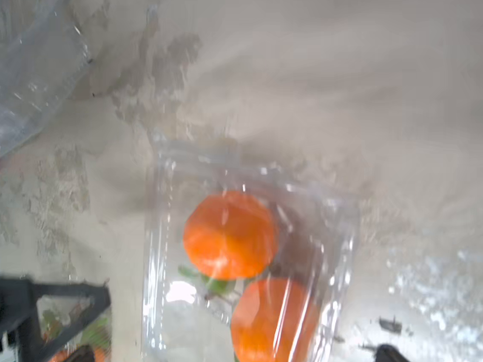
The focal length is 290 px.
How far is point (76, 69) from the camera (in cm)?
33.3
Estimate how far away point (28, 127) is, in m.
0.43
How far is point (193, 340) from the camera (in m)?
0.30
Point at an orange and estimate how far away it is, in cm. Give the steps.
Location: (274, 322)
Opposite edges: (232, 316), (310, 341)
Size in the image = √((310 - 232)² + (341 - 316)²) = 82 px
Actual size ≈ 5.9 cm
Distance from the camera = focal length · actual size / size in the image = 290 · 5.9 / 82 = 20.9 cm
